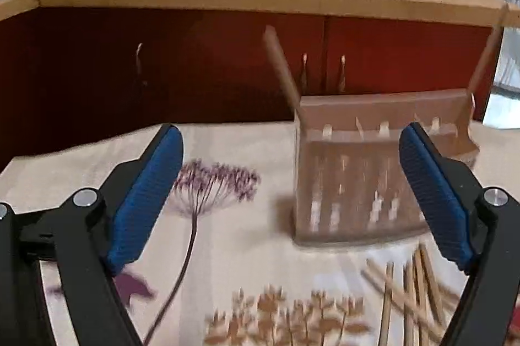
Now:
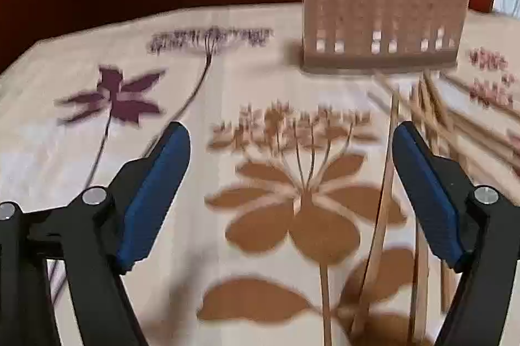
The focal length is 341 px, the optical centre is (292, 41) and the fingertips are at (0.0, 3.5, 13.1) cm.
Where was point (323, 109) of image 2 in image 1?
[316, 297]
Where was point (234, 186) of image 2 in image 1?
out of view
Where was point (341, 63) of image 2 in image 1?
[334, 237]
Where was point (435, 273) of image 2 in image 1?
out of view
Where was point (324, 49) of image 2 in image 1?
[318, 226]
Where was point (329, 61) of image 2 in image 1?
[323, 237]
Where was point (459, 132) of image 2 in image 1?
[449, 313]
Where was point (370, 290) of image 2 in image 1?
out of view
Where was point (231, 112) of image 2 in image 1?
[223, 299]
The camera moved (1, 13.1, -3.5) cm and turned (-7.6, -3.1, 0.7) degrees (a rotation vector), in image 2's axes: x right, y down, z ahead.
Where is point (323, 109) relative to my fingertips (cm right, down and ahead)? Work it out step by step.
Same point in image 1: (316, 297)
Lens distortion: too large to triangulate
Estimated depth ≈ 30.3 cm
Right of the camera ≈ 2.8 cm
Down from the camera ≈ 6.2 cm
From the fingertips = (right, down, depth) - fingertips = (2.8, 6.2, 30.3) - (0.0, 3.5, 13.1) = (2.8, 2.7, 17.2) cm
Between the fingers? no
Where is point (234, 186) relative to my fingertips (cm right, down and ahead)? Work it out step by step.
Same point in image 1: out of view, so can't triangulate
Estimated depth ≈ 21.8 cm
Right of the camera ≈ -4.0 cm
Down from the camera ≈ 10.0 cm
From the fingertips = (right, down, depth) - fingertips = (-4.0, 10.0, 21.8) - (0.0, 3.5, 13.1) = (-4.0, 6.5, 8.7) cm
Between the fingers? no
